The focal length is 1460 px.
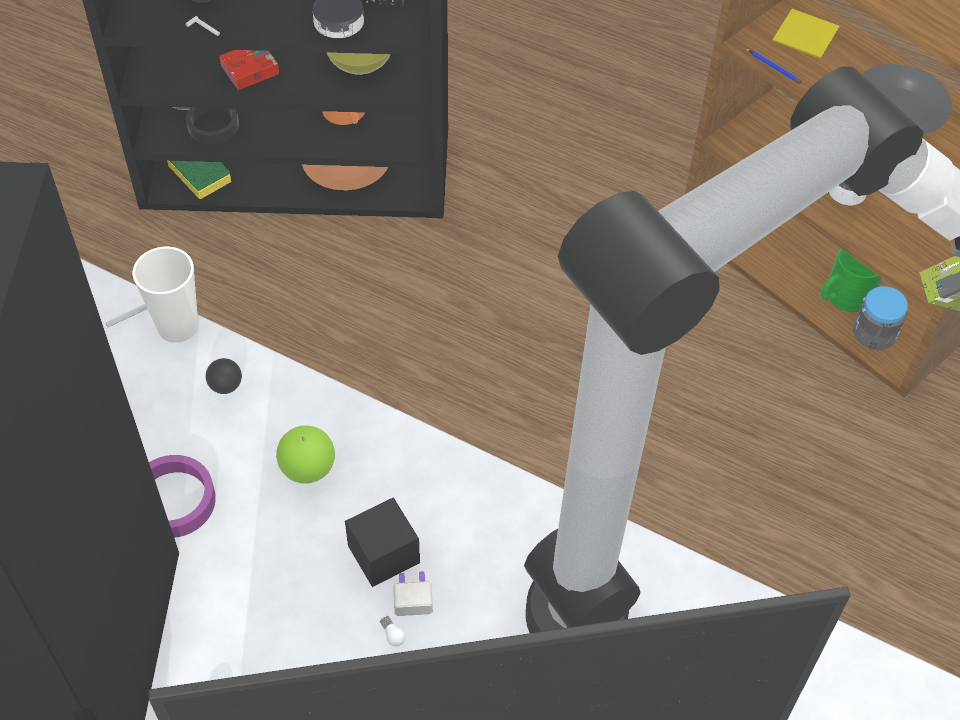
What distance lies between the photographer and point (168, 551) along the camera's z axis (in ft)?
5.186

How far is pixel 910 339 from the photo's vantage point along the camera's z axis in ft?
8.696

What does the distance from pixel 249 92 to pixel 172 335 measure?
0.918 metres

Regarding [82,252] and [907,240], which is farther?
[82,252]

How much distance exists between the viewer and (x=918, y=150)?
1394 millimetres

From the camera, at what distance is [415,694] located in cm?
116.8

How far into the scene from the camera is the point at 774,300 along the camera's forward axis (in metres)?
2.714

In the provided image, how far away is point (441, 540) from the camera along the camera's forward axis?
164.7cm

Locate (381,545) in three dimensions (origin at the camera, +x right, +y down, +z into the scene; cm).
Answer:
(-10.6, 20.0, 157.5)

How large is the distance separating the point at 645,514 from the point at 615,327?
4.633 feet

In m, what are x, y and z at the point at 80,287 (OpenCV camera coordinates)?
(-0.330, -0.060, 1.207)

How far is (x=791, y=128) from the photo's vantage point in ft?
4.623

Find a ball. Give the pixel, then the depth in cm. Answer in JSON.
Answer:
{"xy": [223, 376], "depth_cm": 172.2}

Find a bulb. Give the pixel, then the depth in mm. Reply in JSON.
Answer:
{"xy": [392, 632], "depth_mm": 1561}

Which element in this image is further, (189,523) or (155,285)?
(155,285)

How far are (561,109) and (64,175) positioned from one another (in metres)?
0.999

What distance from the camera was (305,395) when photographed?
69.10 inches

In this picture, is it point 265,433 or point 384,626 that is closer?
point 384,626

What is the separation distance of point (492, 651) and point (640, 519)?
1.350 m
